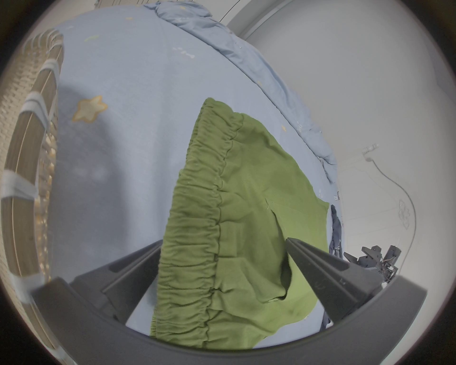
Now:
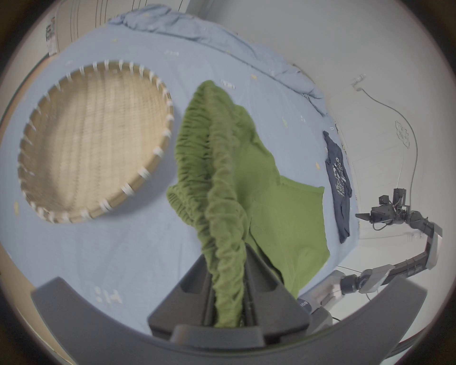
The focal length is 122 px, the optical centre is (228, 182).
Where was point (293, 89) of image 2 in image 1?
[313, 151]
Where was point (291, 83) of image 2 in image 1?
[313, 144]
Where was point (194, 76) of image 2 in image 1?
[202, 96]
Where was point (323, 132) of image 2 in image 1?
[331, 206]
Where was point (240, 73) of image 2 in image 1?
[269, 117]
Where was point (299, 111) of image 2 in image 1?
[317, 182]
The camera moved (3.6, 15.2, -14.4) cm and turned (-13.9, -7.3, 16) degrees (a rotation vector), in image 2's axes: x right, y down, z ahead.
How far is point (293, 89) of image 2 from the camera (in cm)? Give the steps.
In image 1: (313, 151)
Lens distortion: too large to triangulate
Depth ≈ 57.5 cm
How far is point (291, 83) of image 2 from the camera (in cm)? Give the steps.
In image 1: (313, 144)
Lens distortion: too large to triangulate
Depth ≈ 53.9 cm
